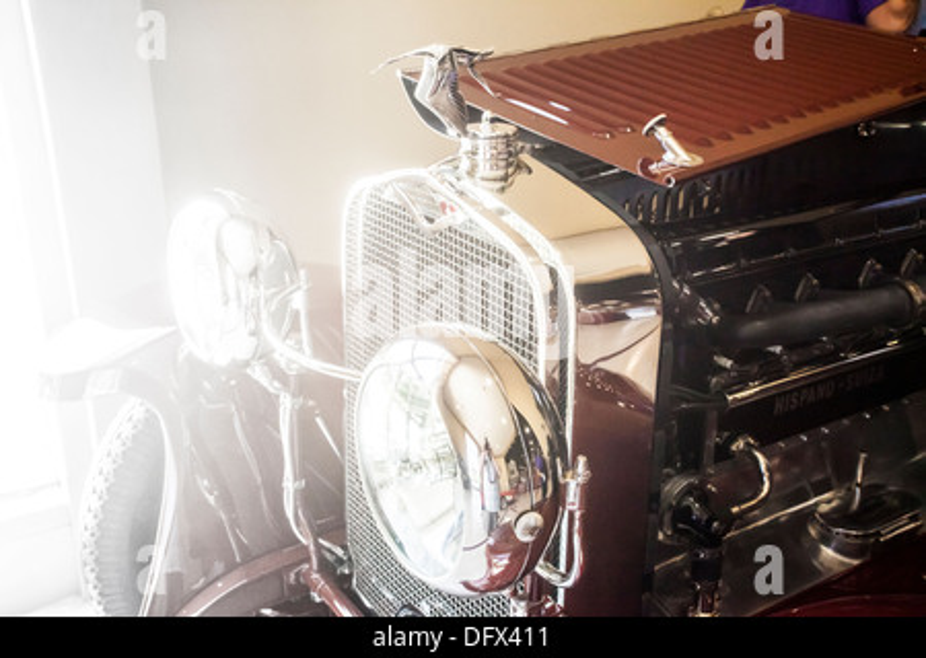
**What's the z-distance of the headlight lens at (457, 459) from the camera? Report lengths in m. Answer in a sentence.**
Its depth is about 1.37m.

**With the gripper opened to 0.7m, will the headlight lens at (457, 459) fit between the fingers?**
yes

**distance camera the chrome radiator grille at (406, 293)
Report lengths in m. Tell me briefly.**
1.80m.

